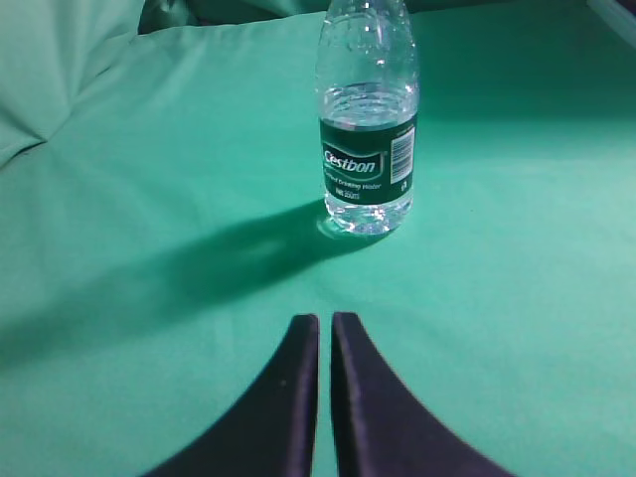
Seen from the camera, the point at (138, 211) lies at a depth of 0.38 meters.
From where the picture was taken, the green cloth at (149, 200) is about 0.39 meters away.
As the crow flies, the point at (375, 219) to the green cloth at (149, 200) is 0.19 meters.
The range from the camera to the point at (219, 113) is 0.49 meters.
